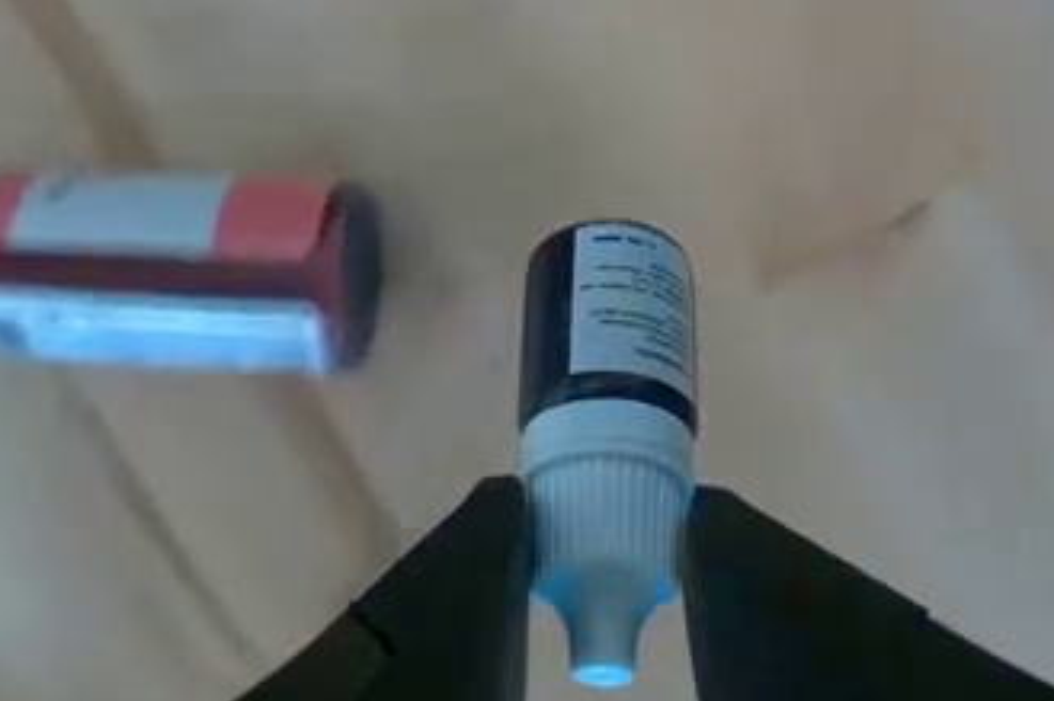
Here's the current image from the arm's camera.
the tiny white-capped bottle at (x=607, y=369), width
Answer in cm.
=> 1.8 cm
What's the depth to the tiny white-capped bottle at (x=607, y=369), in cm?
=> 11.7 cm
